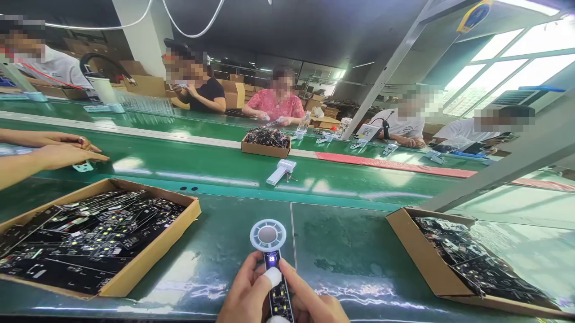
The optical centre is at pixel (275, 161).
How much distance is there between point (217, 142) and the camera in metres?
0.637

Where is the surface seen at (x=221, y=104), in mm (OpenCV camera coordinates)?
(-451, -635, 1182)

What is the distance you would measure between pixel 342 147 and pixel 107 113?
5.244 feet

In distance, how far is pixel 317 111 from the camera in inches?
126.96

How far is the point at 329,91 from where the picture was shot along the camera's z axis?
23.412 ft

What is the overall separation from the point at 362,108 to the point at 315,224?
93.2 centimetres

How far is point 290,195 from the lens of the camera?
422 millimetres

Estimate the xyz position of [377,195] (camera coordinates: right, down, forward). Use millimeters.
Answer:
(361, 157, 501)

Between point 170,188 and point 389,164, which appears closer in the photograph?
point 170,188

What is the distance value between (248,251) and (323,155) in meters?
0.602

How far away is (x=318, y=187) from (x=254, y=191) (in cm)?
21.8

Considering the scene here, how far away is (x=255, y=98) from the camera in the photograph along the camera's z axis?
1.102 meters

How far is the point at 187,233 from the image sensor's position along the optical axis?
0.935 feet

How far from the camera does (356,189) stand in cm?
51.2

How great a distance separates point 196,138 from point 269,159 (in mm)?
364

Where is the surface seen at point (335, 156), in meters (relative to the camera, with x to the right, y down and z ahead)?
(0.319, -0.041, 0.748)

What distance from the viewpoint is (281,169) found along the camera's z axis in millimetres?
495

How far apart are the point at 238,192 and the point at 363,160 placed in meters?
0.681

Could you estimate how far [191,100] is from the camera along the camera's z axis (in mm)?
1334
